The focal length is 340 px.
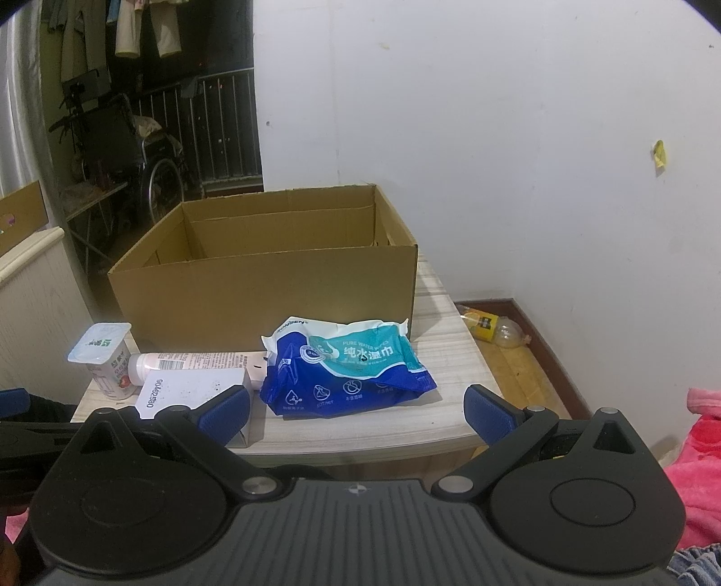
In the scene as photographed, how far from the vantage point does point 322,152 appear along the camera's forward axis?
78.8cm

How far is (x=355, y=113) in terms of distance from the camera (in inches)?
28.69

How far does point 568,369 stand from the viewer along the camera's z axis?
0.790m

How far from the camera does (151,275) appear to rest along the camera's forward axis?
25.2cm

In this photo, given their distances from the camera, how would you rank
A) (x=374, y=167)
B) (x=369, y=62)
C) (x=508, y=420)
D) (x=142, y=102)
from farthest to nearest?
(x=142, y=102) > (x=374, y=167) > (x=369, y=62) > (x=508, y=420)

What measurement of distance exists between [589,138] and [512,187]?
304mm

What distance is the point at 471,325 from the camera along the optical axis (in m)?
1.018

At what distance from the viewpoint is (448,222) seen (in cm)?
90.1

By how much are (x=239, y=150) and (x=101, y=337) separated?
82.00 inches

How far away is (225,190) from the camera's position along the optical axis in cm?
207.8

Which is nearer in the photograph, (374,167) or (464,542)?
(464,542)

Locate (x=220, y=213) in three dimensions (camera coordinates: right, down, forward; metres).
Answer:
(-0.196, -0.137, 0.437)

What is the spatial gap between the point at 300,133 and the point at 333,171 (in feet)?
0.437

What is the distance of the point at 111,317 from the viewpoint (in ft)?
3.734

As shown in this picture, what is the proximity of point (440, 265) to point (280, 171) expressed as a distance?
53.4cm

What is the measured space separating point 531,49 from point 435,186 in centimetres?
50.0

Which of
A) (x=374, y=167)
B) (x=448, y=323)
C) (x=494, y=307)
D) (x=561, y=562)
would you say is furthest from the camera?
(x=494, y=307)

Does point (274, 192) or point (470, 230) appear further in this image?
point (470, 230)

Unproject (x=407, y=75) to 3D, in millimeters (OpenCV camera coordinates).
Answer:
(119, -574, 667)

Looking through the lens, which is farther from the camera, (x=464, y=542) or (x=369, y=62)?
(x=369, y=62)

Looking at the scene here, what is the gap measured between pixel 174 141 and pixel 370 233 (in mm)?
1797

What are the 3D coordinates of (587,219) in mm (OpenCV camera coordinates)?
(529, -209, 621)

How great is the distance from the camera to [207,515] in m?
0.045
